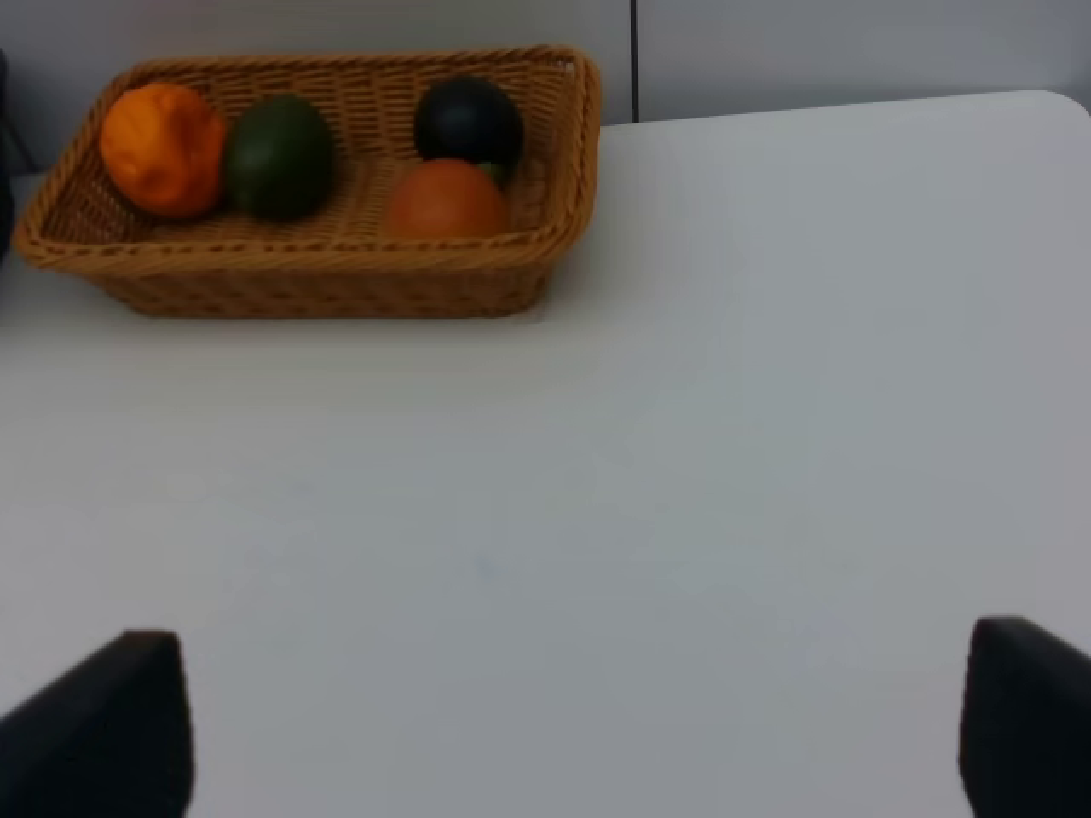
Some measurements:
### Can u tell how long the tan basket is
Roughly 29.6 cm

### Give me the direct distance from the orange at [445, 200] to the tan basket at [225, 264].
Roughly 11.5 cm

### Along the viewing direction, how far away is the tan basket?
Roughly 49.7 cm

